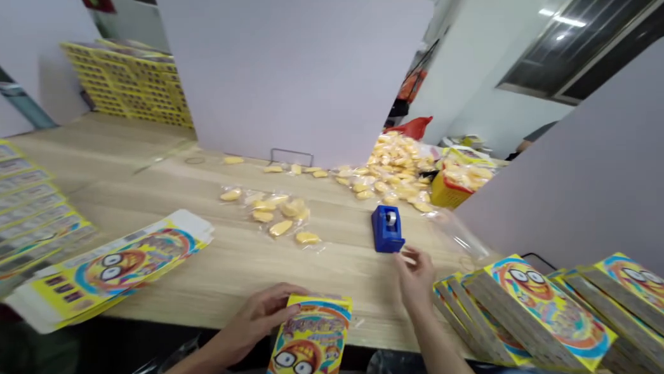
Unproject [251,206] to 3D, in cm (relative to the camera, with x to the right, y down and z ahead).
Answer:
(-20.0, 6.6, 52.2)

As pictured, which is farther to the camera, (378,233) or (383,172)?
(383,172)

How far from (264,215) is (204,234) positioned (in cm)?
12.7

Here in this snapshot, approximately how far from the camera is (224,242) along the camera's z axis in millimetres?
453

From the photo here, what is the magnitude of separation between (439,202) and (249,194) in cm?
60.8

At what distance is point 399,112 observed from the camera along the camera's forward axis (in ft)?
5.29

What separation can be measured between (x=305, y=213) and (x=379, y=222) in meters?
0.20

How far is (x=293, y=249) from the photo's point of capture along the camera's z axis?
0.46 metres

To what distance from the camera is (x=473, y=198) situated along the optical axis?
1.843 feet

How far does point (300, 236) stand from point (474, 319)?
382 millimetres

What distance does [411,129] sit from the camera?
1212mm

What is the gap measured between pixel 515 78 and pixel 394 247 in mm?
2453

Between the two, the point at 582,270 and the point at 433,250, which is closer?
the point at 582,270

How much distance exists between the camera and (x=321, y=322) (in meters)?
0.31

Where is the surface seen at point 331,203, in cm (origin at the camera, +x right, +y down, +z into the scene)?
(0.0, 6.7, 60.9)

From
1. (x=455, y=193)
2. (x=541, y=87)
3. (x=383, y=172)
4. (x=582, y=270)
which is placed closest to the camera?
(x=582, y=270)

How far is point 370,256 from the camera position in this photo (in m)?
0.47

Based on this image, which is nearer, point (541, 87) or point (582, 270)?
point (582, 270)

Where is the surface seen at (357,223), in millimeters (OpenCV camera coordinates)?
(76, 140, 570)

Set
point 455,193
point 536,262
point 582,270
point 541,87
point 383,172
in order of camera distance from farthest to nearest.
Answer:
point 541,87, point 383,172, point 455,193, point 536,262, point 582,270

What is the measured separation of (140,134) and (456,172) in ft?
3.69

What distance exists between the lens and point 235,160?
0.73 metres

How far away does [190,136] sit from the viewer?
0.83m
